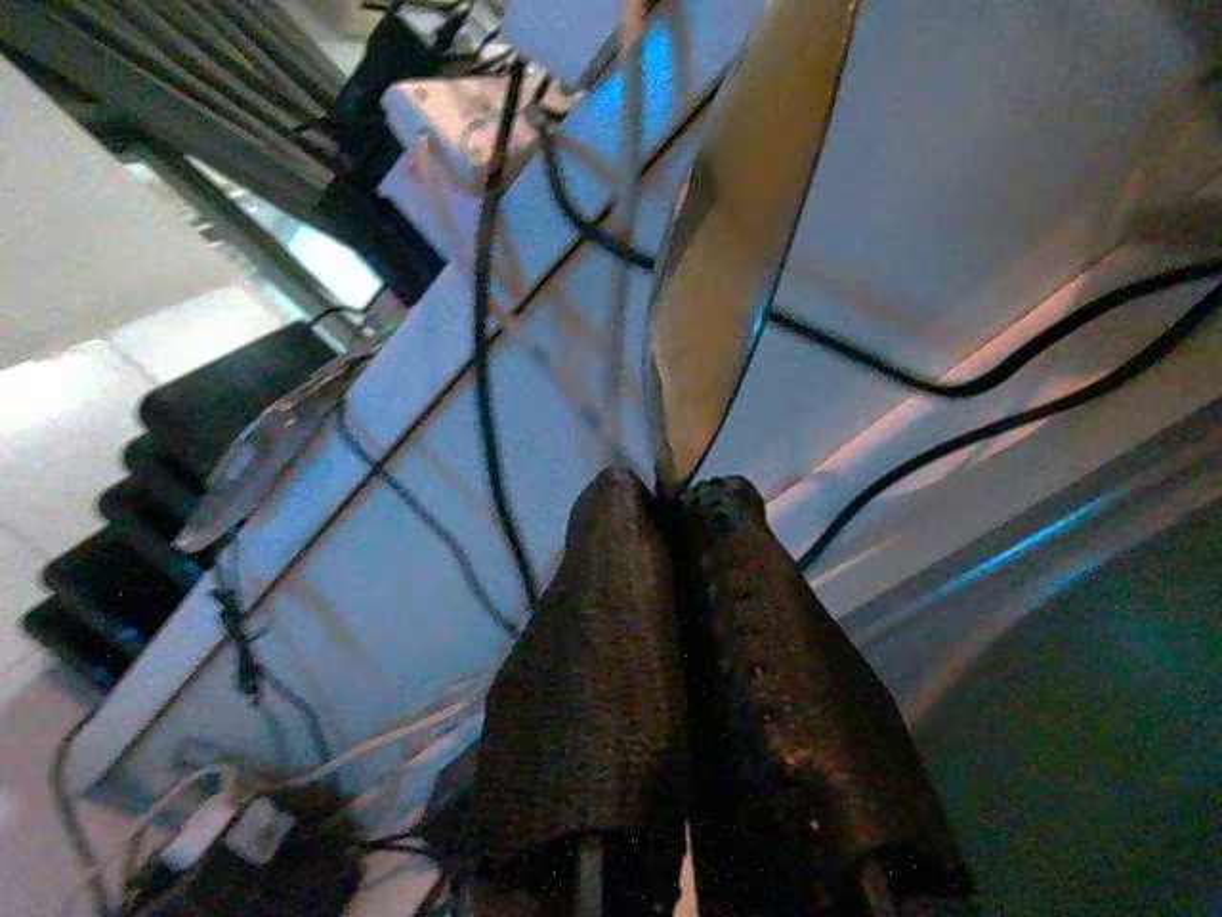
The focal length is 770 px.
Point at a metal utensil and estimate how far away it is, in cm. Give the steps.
Position in the image: (734, 230)
Endpoints: (679, 214), (786, 248)
Apparent span = √((786 - 679)² + (248 - 214)²) = 112 px
True span ≈ 1.4 cm
Depth = focal length × true span / apparent span = 770 × 1.4 / 112 = 9.6 cm
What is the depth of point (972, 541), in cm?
31.1
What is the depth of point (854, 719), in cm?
6.2
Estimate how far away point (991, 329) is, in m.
0.318
